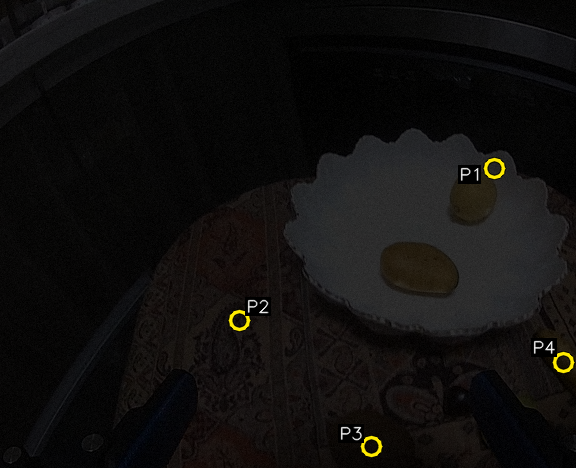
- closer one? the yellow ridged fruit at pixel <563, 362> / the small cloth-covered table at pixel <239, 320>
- The yellow ridged fruit
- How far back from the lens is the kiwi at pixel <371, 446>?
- 182 mm
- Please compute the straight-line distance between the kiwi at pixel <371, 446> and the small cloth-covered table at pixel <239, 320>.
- 186 mm
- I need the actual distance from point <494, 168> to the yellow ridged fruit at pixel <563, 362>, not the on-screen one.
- 242 mm
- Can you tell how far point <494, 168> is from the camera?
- 345 mm
